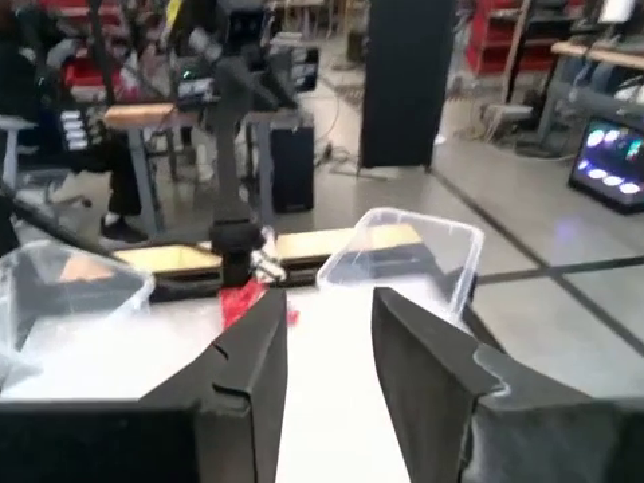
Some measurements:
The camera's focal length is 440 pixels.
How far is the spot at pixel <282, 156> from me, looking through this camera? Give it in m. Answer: 2.81 m.
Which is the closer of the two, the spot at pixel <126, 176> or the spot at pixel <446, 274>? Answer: The spot at pixel <446, 274> sits closer.
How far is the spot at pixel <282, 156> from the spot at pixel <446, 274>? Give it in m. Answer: Around 2.15 m, point to point.
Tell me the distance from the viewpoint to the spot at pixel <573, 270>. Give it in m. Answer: 2.49 m, roughly.
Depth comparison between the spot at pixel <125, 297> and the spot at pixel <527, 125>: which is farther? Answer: The spot at pixel <527, 125> is the more distant one.
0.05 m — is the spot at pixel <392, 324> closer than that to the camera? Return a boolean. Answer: False
